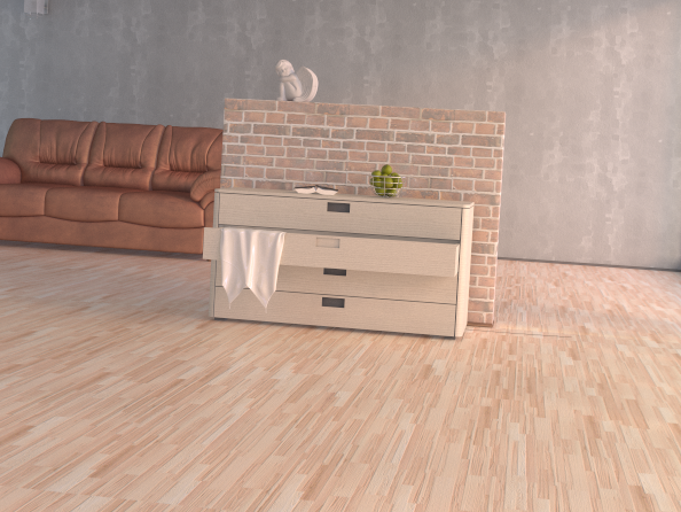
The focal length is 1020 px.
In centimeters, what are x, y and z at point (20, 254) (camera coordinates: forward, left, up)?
(708, 220, 2)

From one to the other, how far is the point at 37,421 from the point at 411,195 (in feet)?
8.23

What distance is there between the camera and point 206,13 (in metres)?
8.85

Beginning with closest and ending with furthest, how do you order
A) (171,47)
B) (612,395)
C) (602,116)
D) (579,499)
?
(579,499) → (612,395) → (602,116) → (171,47)

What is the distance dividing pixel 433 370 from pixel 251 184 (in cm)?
168

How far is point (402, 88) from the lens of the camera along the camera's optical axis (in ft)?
28.2

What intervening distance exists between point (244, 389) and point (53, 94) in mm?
6442

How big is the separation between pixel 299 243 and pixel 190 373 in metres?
0.99

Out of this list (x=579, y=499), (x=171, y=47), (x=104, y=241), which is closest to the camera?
(x=579, y=499)

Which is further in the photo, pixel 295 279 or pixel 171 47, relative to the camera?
pixel 171 47

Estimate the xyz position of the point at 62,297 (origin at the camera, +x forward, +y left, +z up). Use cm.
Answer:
(524, 141, -21)

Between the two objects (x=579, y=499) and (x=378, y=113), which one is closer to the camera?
(x=579, y=499)

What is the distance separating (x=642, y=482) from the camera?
104 inches

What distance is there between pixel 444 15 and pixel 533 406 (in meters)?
5.68

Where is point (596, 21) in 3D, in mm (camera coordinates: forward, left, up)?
(8263, -2125, 1943)

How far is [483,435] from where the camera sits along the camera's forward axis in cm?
302

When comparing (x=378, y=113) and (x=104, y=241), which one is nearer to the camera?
(x=378, y=113)

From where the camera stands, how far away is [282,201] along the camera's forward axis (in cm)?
466

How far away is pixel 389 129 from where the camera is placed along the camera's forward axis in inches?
197

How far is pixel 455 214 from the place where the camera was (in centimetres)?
452

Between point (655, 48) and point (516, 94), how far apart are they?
3.90ft

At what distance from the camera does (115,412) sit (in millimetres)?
3081

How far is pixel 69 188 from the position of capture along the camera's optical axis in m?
7.42
